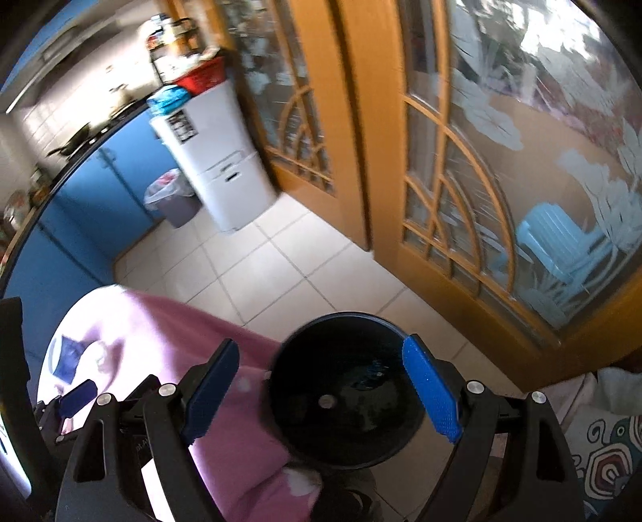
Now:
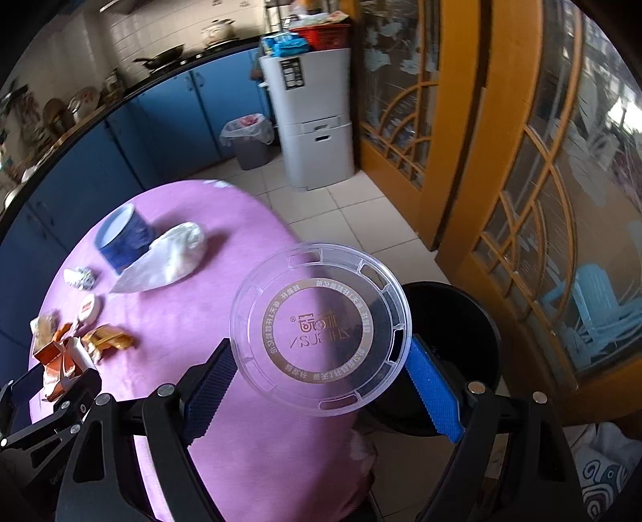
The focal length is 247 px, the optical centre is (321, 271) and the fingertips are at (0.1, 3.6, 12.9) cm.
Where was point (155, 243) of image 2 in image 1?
[80, 364]
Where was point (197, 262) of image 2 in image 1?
[111, 370]
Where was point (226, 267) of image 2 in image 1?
[129, 369]
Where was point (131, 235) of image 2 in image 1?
[67, 358]
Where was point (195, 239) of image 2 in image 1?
[100, 357]
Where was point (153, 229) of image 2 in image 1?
[82, 345]
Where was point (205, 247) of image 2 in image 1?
[112, 358]
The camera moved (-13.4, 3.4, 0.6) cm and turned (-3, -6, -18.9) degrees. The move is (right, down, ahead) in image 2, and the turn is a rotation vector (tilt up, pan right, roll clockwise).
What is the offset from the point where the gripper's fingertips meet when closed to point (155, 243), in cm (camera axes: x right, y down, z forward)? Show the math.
Same point in image 1: (80, 364)
Lens distortion: too large to triangulate
Depth by eye ≈ 20.3 cm
Right of the camera ≈ -16.5 cm
Down from the camera ≈ -2.8 cm
Offset = (right, down, depth) - fingertips = (-16.5, -2.8, 20.3) - (0.1, 3.6, 12.9) = (-16.6, -6.4, 7.4) cm
Between the fingers? no
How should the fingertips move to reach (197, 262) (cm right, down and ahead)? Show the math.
Same point in image 1: (111, 370)
Lens distortion: too large to triangulate
Depth by eye ≈ 21.7 cm
Right of the camera ≈ -12.0 cm
Down from the camera ≈ -0.9 cm
Offset = (right, down, depth) - fingertips = (-12.0, -0.9, 21.7) - (0.1, 3.6, 12.9) = (-12.1, -4.5, 8.8) cm
Between the fingers? no
